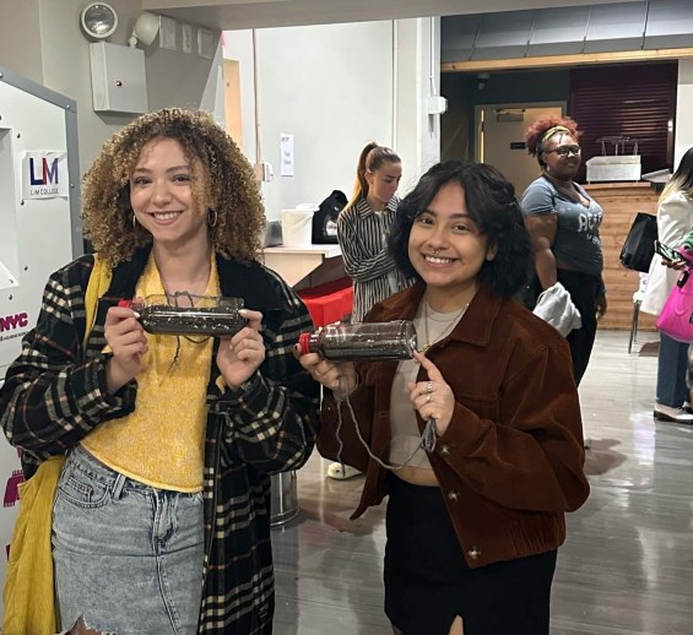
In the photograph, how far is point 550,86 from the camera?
34.1 ft

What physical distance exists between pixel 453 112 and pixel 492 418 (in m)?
9.73

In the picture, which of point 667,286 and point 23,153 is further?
point 667,286

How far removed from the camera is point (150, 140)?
1.40 metres

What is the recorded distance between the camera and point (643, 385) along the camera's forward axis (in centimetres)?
569

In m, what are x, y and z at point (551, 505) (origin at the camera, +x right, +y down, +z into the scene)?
(0.33, 0.31, 1.35)

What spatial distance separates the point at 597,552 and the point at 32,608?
2.34 metres

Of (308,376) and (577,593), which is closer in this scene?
(308,376)

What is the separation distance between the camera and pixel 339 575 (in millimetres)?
2964

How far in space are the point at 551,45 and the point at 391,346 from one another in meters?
7.58

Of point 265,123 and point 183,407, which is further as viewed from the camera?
point 265,123

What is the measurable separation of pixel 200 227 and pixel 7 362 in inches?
40.6

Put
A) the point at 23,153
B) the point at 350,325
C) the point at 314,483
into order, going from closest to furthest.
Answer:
the point at 350,325 → the point at 23,153 → the point at 314,483

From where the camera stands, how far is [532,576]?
1444 millimetres

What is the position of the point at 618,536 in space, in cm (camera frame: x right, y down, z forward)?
(109, 87, 329)

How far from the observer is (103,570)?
4.47ft

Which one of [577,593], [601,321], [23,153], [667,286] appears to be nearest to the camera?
[23,153]

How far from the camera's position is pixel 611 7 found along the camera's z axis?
7.95 m

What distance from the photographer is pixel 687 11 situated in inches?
298

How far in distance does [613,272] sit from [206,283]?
669 cm

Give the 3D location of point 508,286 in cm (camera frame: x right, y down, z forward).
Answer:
(28, -5, 144)

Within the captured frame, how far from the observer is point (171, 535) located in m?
1.36

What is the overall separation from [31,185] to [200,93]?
1929 millimetres
